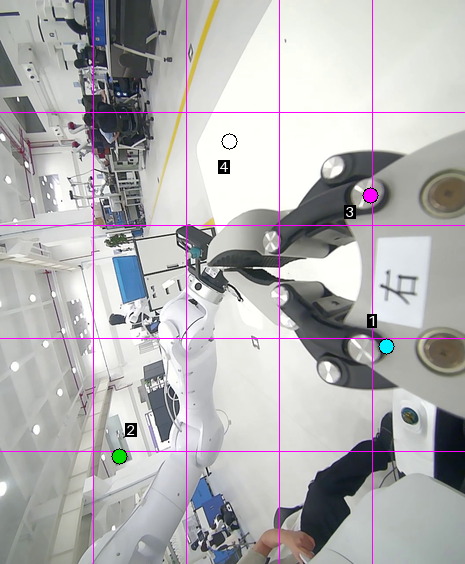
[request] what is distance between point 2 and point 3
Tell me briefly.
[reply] roughly 27.2 ft
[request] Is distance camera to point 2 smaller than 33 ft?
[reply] yes
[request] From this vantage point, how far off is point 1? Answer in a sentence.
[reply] The camera is 0.2 ft from point 1.
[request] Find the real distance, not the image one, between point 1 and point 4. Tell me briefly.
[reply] roughly 1.9 ft
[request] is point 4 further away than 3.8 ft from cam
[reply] no
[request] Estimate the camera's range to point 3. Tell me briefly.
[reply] About 0.2 ft from the camera.
